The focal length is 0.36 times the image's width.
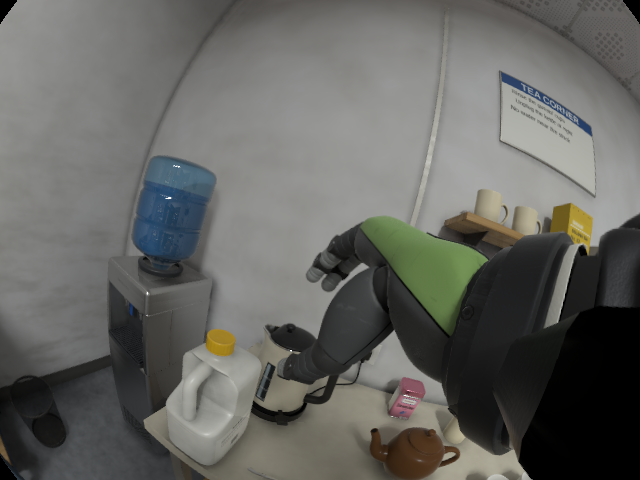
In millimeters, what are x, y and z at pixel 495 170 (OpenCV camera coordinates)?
(601, -238, 614)

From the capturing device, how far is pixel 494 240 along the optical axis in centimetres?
55.2

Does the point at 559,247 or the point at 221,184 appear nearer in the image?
the point at 559,247

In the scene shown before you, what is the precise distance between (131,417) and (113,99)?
154.4cm

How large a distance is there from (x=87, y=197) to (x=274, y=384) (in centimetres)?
120.4

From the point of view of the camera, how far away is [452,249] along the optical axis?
6.8 cm

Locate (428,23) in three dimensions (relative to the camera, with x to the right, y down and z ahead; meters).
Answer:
(0.501, -0.999, 0.655)

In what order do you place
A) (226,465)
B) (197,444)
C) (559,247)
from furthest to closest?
(226,465), (197,444), (559,247)

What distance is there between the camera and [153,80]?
2.692 ft

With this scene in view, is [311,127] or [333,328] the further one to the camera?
[311,127]

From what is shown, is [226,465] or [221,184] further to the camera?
[221,184]

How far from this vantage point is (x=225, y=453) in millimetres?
290

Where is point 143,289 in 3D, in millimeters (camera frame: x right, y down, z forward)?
(-522, 146, 540)

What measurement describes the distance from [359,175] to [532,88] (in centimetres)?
91.1

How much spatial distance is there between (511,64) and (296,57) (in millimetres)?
983

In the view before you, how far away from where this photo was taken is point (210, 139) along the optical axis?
0.890 meters

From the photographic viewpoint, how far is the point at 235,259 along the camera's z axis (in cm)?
83.6

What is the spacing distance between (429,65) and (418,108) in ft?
0.787

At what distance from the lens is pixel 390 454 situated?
327 millimetres

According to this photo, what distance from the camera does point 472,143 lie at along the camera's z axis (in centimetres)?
63.4

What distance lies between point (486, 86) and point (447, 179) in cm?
47.9

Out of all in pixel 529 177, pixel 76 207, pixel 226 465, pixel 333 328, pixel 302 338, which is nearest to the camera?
pixel 333 328

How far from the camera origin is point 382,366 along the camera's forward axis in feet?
2.282
